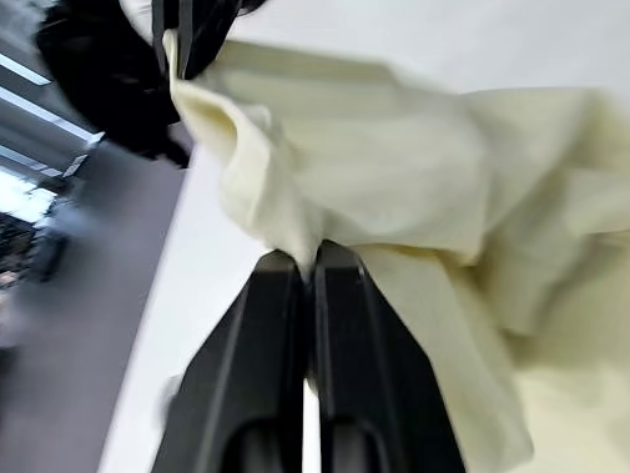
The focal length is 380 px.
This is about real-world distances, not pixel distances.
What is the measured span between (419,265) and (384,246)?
0.054 ft

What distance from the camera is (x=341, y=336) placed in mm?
62

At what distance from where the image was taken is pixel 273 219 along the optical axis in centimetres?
8.9

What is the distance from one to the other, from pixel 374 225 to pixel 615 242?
127 millimetres

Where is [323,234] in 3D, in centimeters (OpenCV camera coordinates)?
(0.2, -0.1, 10.3)

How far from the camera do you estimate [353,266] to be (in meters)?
0.08

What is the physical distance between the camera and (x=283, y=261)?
8.3 cm

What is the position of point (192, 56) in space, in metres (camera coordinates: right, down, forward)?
(-0.053, -0.079, 0.172)

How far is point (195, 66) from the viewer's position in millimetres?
173

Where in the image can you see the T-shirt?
(439, 179)

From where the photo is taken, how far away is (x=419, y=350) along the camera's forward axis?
0.06m

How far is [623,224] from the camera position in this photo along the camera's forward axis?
0.16 meters

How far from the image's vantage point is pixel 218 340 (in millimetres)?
64

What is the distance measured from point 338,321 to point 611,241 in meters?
0.16

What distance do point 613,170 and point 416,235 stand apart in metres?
0.13
